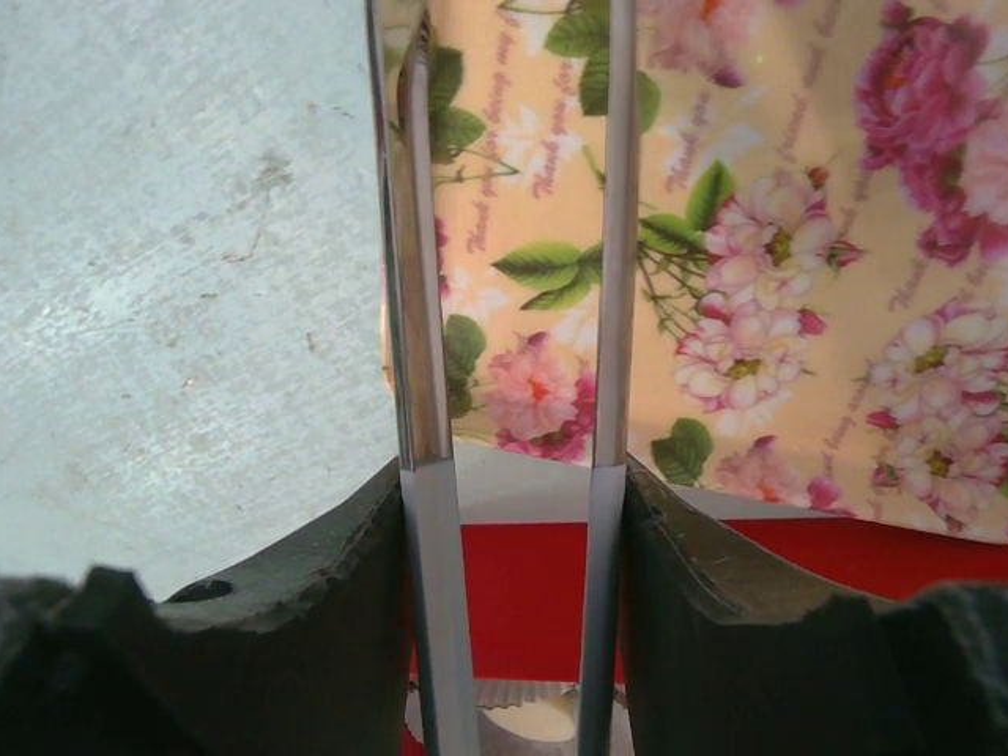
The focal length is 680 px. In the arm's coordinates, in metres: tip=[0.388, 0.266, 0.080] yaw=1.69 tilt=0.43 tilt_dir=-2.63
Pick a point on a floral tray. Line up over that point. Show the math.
Floral tray: pixel (906, 370)
Spot straight below the gripper: (513, 460)
Error right in the picture ≈ 0.102 m
Error up in the picture ≈ -0.005 m (measured in the arm's xy plane; from this camera angle, the point appears above the landing spot)
Picture right, in the arm's axes = (cos(yaw), sin(yaw)) = (cos(1.69), sin(1.69)) = (-0.119, 0.993)
Picture up, in the arm's axes = (-sin(yaw), cos(yaw)) = (-0.993, -0.119)
Move = error right × picture right + error up × picture up = 0.102 × (-0.119, 0.993) + (-0.005) × (-0.993, -0.119) = (-0.007, 0.102) m
Target = tip + move = (0.388, 0.266) + (-0.007, 0.102) = (0.381, 0.368) m
Distance to move = √((-0.007)² + 0.102²) = 0.102 m
Lined up already (within 0.02 m)? 0.102 ≥ 0.02, so no
